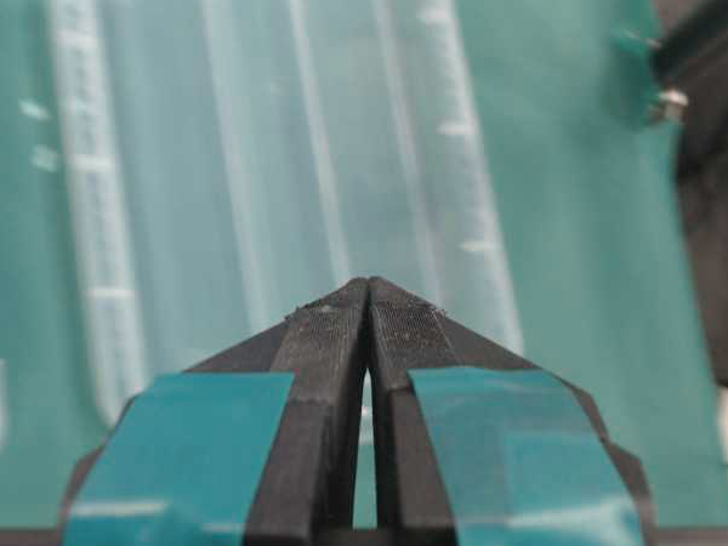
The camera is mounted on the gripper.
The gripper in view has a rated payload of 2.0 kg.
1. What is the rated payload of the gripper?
2.0 kg
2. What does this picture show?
A closed pair of dark gripper fingers with teal patches points toward a blurred, pale, striped panel on a green surface.
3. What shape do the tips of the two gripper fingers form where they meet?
A pointed, triangular shape
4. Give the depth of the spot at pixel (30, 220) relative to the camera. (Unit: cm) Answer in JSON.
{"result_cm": 35}
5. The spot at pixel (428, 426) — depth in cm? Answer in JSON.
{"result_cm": 8}
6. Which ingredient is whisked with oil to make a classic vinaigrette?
Vinegar
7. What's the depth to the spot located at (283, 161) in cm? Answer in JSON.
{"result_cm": 38}
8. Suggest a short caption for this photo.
Closed gripper over a blurry green surface
